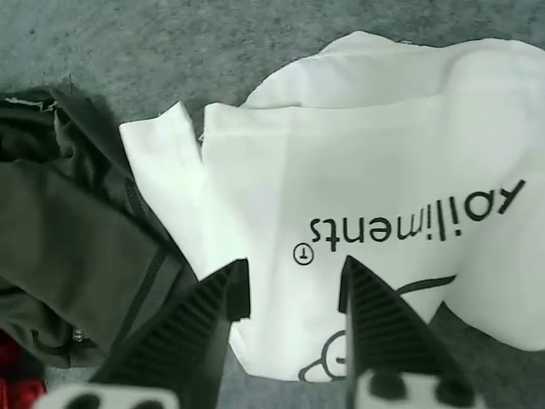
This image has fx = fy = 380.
Prompt: please estimate depth for pixel (498, 357)
Response: About 20.8 cm

Prompt: Which sits further from the lens, pixel (76, 274) or pixel (173, 314)?
Response: Pixel (76, 274)

Prompt: Find which of pixel (450, 190) and pixel (134, 127) lies farther from the camera.
Response: Pixel (134, 127)

